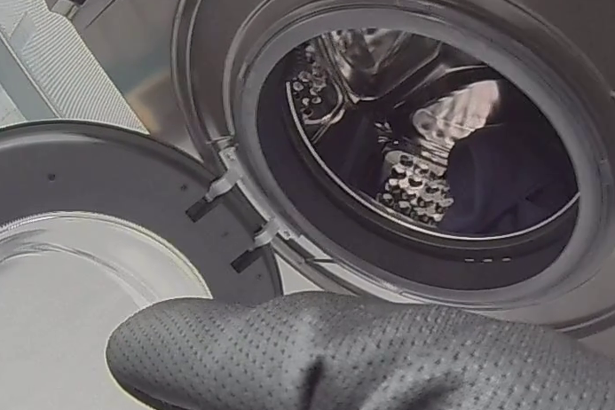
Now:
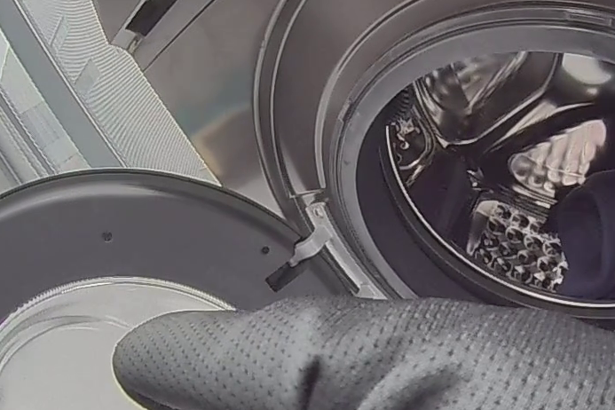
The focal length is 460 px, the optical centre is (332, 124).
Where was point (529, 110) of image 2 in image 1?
[426, 71]
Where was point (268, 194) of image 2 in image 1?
[189, 142]
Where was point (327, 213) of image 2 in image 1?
[237, 156]
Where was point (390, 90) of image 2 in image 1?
[276, 55]
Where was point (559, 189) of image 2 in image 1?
[456, 141]
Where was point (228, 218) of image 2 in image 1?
[157, 163]
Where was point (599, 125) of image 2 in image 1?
[491, 85]
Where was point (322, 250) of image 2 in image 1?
[234, 188]
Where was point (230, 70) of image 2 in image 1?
[153, 36]
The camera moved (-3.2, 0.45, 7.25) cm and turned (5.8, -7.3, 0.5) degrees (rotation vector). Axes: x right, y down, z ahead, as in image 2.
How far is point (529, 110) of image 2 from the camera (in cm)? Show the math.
In image 1: (426, 71)
Lens distortion: too large to triangulate
Depth ≈ 54.2 cm
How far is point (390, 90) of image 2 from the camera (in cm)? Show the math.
In image 1: (276, 55)
Lens distortion: small
Without the rotation = (276, 55) rotated by (-5.8, 7.3, -0.5) degrees = (335, 103)
Parallax in x = 335 − 390 = -55 px
Pixels from centre = 335 − 332 = 3 px
Depth = (focal length × move right − pixels from centre × move ahead) ÷ parallax = (460 × (-3.2) − 3 × 7.25) ÷ (-55) = (-1472 − 21.75) ÷ (-55) = -1493.75 ÷ (-55) = 27.2 cm
